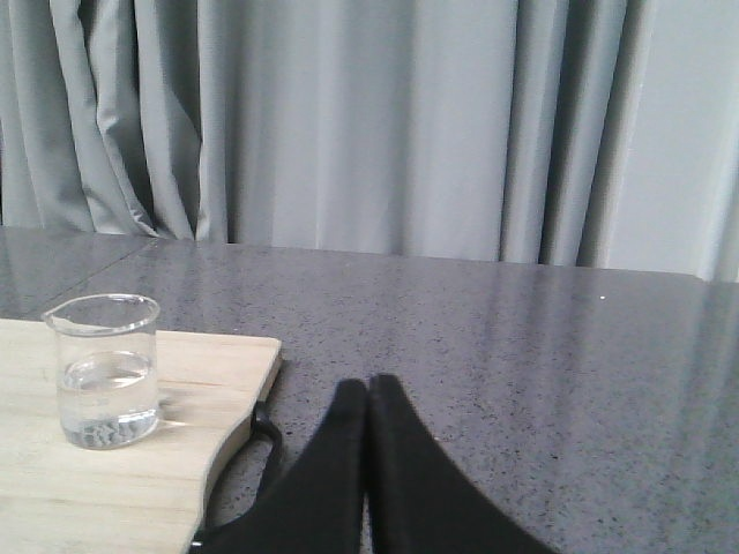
(1) Can you tell me the distance from the gripper's fingers to the wooden board @ <140, 486> (mm)? Leave out the unit.
Solution: 173
